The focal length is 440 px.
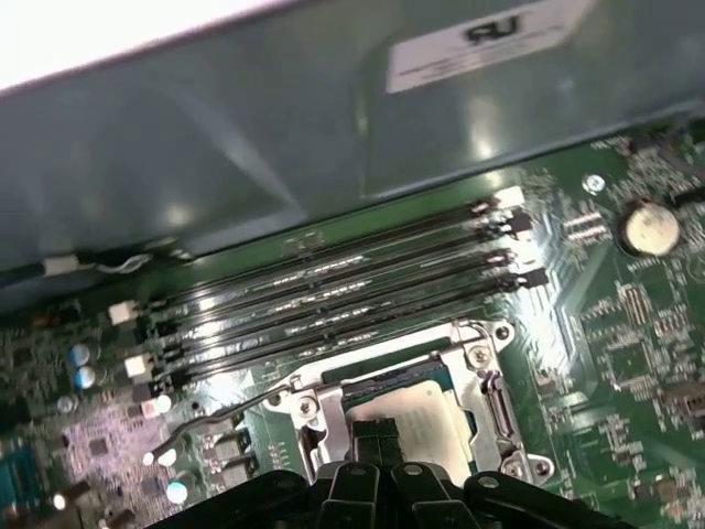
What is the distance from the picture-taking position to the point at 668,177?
17.3 cm

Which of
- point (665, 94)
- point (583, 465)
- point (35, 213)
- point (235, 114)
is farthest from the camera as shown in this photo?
point (583, 465)

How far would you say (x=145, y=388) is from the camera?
15.7 centimetres

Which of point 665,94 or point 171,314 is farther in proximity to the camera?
point 171,314

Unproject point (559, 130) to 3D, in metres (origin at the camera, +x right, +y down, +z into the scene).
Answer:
(0.069, -0.046, 0.144)

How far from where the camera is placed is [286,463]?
0.570 ft

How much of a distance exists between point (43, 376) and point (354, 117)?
6.83 inches

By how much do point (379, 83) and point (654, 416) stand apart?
0.178 metres

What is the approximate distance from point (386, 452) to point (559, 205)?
0.117 metres

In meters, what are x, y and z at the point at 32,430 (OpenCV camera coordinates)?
(-0.129, 0.066, 0.176)

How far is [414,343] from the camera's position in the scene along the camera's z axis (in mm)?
171

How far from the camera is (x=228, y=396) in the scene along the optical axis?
0.174 m

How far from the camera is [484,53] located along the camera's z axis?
0.224ft

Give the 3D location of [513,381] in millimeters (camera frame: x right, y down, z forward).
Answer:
(65, 45, 172)

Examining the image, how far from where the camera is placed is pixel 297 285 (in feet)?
0.569

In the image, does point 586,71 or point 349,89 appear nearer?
point 349,89

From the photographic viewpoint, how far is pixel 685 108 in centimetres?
16.6

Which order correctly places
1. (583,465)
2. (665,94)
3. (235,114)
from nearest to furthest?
(235,114), (665,94), (583,465)

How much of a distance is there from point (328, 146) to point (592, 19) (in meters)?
0.051

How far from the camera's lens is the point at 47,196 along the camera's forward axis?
0.264ft

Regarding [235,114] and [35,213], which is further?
[35,213]

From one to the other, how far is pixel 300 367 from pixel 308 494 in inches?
2.82

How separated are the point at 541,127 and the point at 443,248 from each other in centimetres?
5.7
